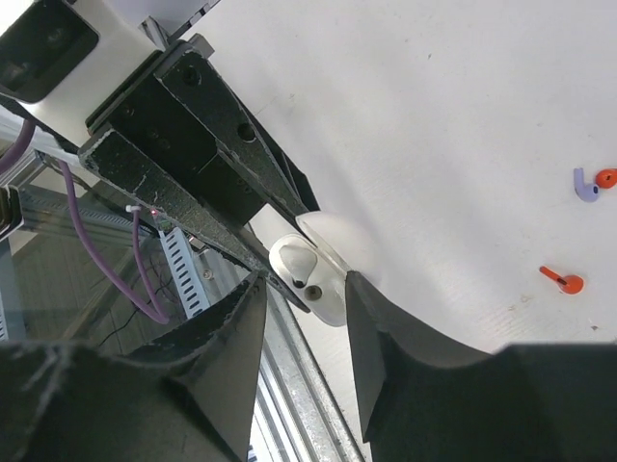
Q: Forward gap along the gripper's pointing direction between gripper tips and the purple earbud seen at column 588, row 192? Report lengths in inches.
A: Close to 5.8 inches.
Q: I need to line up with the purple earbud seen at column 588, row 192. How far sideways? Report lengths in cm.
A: About 23.9 centimetres right, I think.
